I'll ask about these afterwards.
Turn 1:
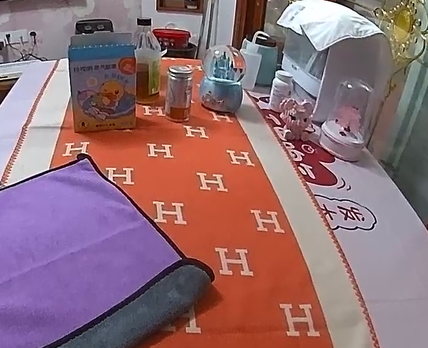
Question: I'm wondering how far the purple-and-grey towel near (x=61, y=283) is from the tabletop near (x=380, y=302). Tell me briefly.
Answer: Just about 17.0 inches.

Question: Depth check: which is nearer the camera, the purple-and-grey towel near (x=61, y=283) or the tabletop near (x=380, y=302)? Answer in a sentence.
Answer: The purple-and-grey towel is nearer.

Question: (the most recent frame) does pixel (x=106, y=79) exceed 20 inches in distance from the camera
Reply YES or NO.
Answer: YES

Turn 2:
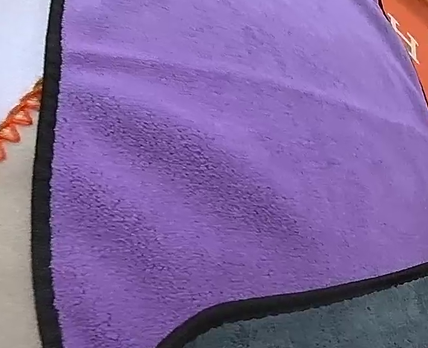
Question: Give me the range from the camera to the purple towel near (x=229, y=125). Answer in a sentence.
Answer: That's 7.0 inches.

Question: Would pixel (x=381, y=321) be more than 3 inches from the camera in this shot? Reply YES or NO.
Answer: YES

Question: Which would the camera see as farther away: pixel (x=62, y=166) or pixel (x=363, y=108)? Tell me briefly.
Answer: pixel (x=363, y=108)

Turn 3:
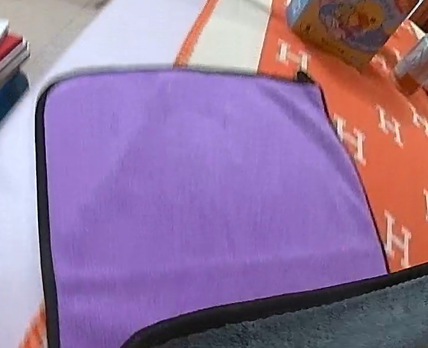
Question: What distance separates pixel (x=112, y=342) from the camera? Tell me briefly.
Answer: 7.4 inches or so.

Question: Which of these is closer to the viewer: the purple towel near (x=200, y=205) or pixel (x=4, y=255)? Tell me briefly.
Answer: Pixel (x=4, y=255), by the look of it.

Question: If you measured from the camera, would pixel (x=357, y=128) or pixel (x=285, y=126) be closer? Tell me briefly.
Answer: Should be pixel (x=285, y=126).

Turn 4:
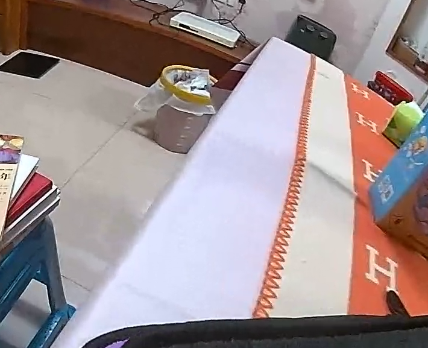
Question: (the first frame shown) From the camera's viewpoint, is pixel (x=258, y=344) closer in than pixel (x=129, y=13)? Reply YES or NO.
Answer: YES

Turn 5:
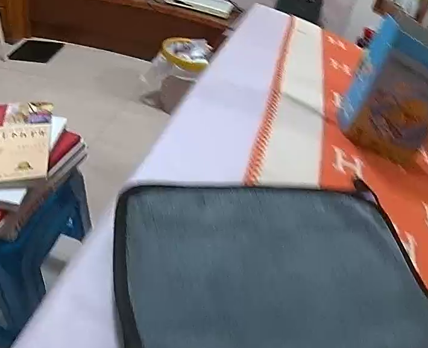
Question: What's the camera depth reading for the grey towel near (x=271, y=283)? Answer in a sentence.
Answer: It's 10.5 inches away.

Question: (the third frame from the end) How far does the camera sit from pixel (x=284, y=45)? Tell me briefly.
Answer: Somewhere near 17.4 inches.

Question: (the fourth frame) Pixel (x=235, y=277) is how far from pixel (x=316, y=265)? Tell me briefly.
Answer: Somewhere around 3.3 inches.

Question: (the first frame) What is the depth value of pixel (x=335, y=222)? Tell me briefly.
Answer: Depth: 23.6 inches.

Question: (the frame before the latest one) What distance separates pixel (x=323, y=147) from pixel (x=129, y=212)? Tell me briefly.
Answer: Around 36.8 inches.

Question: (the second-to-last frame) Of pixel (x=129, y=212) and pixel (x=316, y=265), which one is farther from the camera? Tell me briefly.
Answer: pixel (x=129, y=212)

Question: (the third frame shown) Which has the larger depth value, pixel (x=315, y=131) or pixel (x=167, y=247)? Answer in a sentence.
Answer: Pixel (x=315, y=131) is further away.

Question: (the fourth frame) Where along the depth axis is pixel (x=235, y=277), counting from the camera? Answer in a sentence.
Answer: I'd say 9.8 inches.

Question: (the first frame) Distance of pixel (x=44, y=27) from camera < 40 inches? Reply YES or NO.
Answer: NO

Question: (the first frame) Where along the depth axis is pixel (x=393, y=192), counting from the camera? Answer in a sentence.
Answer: Pixel (x=393, y=192) sits about 29.3 inches away.

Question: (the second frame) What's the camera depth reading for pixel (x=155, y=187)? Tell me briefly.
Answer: 5.9 inches from the camera.

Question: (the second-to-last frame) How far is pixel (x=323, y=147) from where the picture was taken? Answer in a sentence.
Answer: It's 18.0 inches away.

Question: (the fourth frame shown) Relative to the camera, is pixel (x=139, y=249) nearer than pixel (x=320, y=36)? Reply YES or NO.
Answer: YES

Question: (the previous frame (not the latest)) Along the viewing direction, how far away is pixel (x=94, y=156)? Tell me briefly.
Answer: Close to 56.1 inches.

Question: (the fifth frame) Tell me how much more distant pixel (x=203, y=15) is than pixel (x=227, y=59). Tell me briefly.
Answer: 50.3 inches farther.

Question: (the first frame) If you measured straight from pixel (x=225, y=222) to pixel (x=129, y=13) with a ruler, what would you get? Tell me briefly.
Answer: Somewhere around 80.9 inches.

